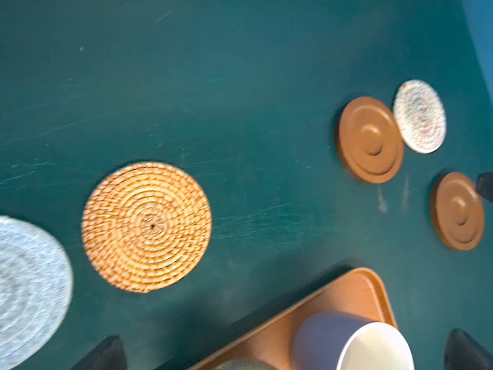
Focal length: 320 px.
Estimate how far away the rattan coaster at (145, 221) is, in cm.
26.9
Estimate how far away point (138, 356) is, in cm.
26.7
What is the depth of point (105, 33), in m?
0.295
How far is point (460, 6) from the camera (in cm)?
59.1
